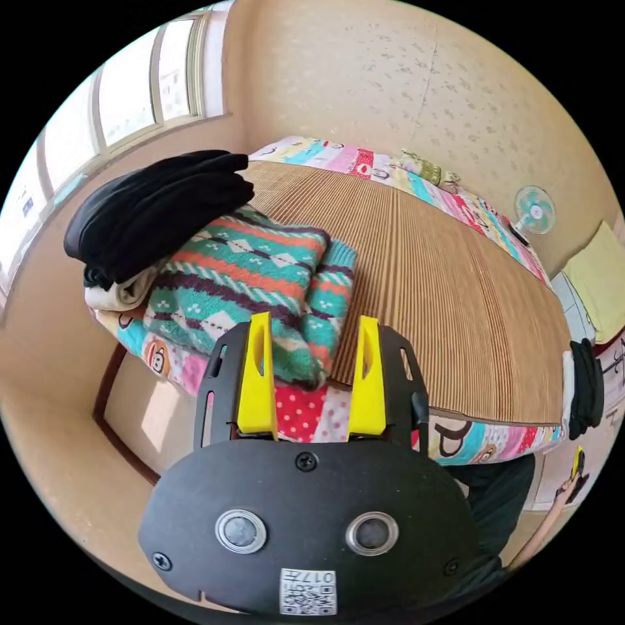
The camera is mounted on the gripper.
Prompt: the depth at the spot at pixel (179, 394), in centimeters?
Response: 31.4 centimeters

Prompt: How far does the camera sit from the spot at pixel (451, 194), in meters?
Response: 1.101 meters

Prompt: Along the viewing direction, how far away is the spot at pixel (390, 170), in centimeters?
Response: 107.3 centimeters

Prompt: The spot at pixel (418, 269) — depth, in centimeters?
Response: 53.3 centimeters

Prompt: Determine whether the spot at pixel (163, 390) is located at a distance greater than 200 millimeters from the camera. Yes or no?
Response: Yes

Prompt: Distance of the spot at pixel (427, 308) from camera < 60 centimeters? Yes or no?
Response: Yes

